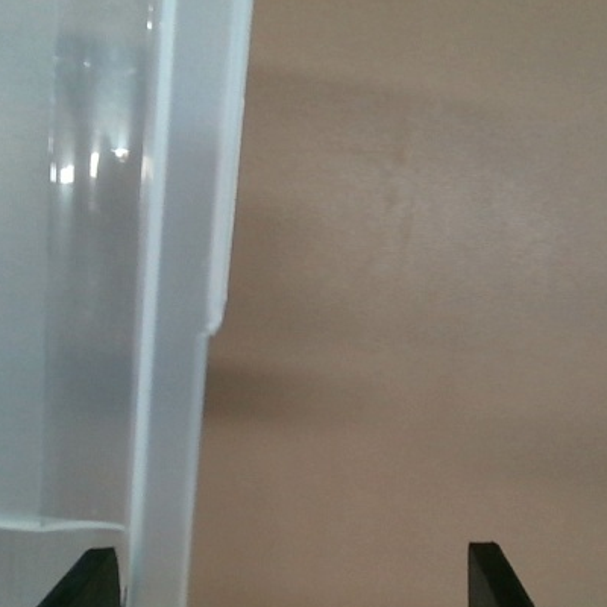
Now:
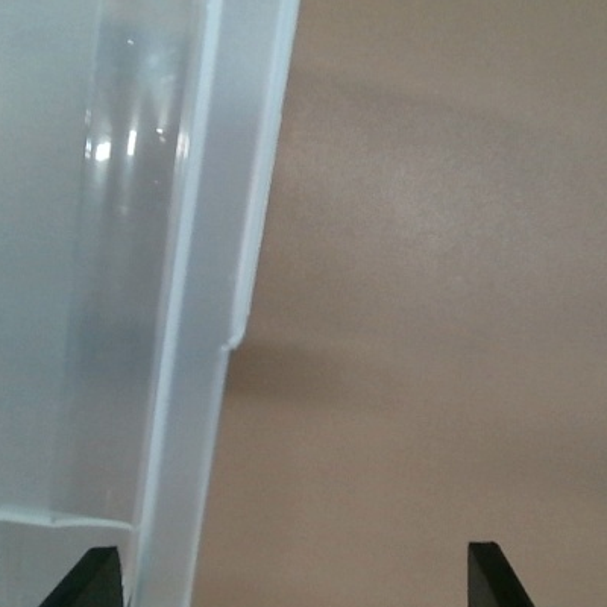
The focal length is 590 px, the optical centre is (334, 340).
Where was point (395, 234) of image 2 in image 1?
[513, 250]
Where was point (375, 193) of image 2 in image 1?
[493, 212]
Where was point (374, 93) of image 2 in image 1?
[488, 115]
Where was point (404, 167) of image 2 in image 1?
[519, 185]
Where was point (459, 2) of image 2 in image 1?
[565, 21]
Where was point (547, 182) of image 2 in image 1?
out of view
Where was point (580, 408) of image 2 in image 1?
out of view
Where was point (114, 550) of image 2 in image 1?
on the gripper
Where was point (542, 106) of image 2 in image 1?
out of view
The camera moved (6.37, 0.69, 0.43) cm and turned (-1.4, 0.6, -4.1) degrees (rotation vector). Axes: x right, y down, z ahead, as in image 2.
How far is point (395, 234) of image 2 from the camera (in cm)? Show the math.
Match in image 1: (513, 250)
Lens distortion: small
Without the rotation = (513, 250) rotated by (1.4, -0.6, 4.1) degrees = (513, 248)
Shift in x = 513 − 395 = 118 px
Pixels from centre = 513 − 334 = 179 px
Depth = (focal length × move right − pixels from centre × move ahead) ÷ shift = (590 × 6.37 − 179 × 0.43) ÷ 118 = (3758.3 − 76.97) ÷ 118 = 3681.33 ÷ 118 = 31.2 cm
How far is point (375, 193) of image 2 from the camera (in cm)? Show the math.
Match in image 1: (493, 212)
Lens distortion: small
Without the rotation = (493, 212) rotated by (1.4, -0.6, 4.1) degrees = (497, 209)
Shift in x = 497 − 375 = 122 px
Pixels from centre = 497 − 334 = 163 px
Depth = (focal length × move right − pixels from centre × move ahead) ÷ shift = (590 × 6.37 − 163 × 0.43) ÷ 122 = (3758.3 − 70.09) ÷ 122 = 3688.21 ÷ 122 = 30.2 cm
